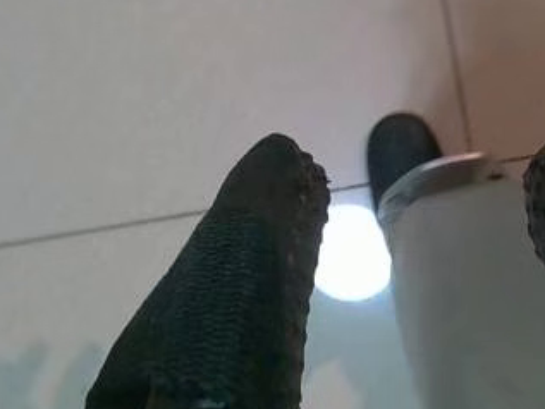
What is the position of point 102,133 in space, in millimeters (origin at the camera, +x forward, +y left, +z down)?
(677, 157, -68)

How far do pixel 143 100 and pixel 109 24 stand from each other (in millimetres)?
79

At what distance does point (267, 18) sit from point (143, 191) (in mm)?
198

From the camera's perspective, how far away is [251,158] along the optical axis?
96 millimetres

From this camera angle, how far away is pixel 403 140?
0.580 metres

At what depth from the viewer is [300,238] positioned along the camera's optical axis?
8.4cm

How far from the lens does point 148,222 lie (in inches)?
26.29

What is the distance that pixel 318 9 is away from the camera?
2.052ft

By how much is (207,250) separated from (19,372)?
0.689 m

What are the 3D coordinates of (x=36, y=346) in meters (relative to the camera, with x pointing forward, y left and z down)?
(0.699, 0.215, 0.129)

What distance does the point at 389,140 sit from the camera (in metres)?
0.585

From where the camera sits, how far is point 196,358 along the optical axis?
0.064 metres

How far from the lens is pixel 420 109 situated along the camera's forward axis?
0.611m

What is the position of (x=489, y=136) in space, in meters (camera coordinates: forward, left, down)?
(0.595, -0.192, -0.059)

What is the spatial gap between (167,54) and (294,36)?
12.1 cm

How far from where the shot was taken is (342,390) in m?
0.634

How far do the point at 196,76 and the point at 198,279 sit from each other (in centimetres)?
60.1
